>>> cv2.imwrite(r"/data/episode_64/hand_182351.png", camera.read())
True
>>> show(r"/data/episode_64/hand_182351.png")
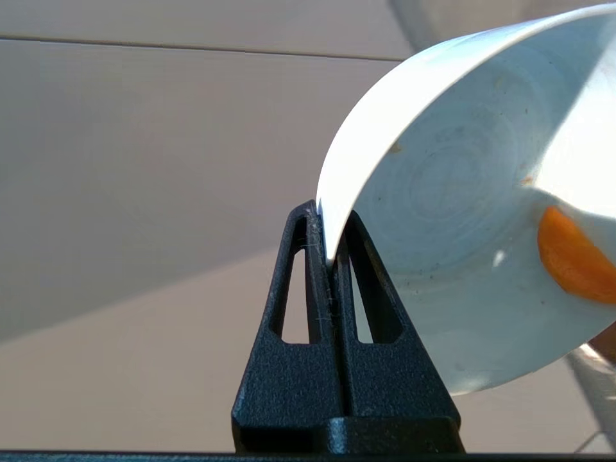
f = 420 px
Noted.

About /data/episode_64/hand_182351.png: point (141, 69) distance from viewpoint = 37.1 centimeters
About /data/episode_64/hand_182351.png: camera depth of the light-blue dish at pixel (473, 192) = 17.6 centimeters
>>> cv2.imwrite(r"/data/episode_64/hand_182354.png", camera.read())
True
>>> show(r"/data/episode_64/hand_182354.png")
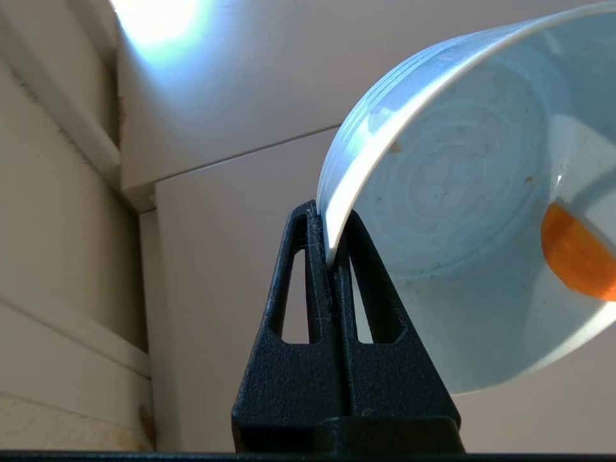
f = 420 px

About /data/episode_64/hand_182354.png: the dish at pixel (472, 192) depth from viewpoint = 17.5 centimeters
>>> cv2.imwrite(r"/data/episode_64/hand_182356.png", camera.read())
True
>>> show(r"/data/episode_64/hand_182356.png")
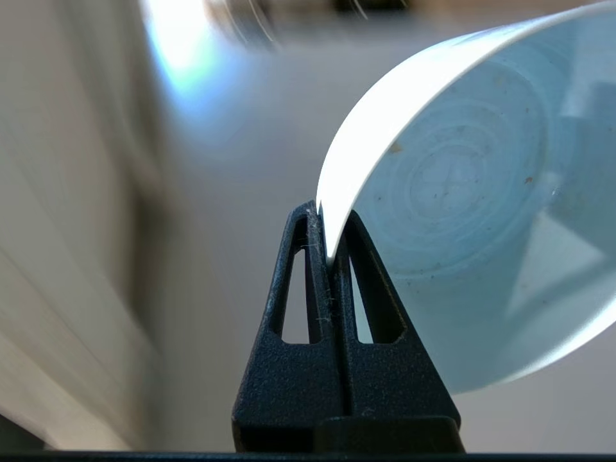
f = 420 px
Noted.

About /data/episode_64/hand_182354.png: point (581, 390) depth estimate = 27.3 centimeters
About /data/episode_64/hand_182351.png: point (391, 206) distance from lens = 16.9 centimeters
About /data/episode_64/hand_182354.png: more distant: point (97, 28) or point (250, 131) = point (97, 28)
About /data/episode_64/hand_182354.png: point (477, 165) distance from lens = 16.8 centimeters
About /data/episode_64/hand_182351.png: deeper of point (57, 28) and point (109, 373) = point (57, 28)
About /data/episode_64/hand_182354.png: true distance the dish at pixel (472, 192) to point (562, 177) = 3.3 centimeters
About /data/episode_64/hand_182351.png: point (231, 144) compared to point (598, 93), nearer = point (598, 93)
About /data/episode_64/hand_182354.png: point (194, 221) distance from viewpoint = 37.0 centimeters
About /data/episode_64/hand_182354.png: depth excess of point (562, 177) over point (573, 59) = 3.6 centimeters
